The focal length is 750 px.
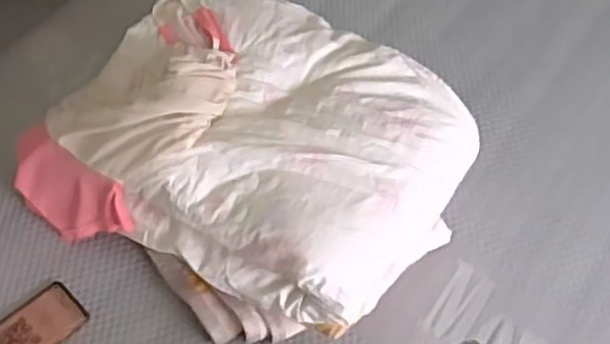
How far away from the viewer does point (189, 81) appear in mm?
912

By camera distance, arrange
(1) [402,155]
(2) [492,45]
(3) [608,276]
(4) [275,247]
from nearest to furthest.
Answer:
(4) [275,247] < (1) [402,155] < (3) [608,276] < (2) [492,45]

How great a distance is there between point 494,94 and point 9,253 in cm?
76.9

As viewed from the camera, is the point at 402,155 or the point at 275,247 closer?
the point at 275,247

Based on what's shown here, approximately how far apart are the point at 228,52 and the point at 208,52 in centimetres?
5.2

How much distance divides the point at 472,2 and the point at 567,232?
0.484m

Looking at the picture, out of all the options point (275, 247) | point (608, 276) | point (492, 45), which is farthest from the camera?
point (492, 45)

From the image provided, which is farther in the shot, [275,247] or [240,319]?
[240,319]

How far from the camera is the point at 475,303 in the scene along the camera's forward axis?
99.1cm

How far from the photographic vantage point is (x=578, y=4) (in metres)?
1.358

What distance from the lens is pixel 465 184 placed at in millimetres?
1089

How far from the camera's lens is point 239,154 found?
885mm

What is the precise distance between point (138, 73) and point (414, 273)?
0.454 meters

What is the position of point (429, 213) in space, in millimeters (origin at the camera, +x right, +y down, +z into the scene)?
(161, 54, 978)

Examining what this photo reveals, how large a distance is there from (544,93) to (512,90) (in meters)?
0.050

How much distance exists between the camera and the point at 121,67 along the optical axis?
102.5cm

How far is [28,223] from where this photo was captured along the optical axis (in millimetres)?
1020

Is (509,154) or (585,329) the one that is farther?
(509,154)

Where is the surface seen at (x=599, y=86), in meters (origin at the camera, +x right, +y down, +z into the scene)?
(0.478, -0.139, 1.238)

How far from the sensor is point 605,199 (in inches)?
43.70

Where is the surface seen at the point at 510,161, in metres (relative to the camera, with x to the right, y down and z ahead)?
(0.306, -0.016, 1.128)

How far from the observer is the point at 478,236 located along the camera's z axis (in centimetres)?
104.0

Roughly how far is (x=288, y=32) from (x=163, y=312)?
1.361 ft
